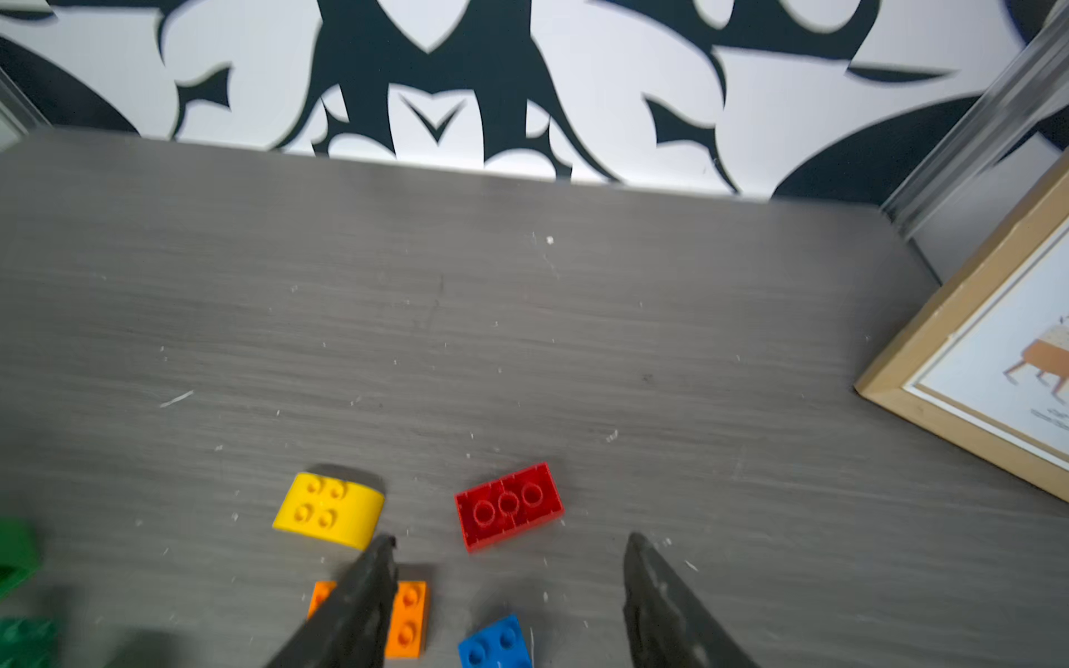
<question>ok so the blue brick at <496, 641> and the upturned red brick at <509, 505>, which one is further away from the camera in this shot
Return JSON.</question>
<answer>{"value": "upturned red brick"}</answer>
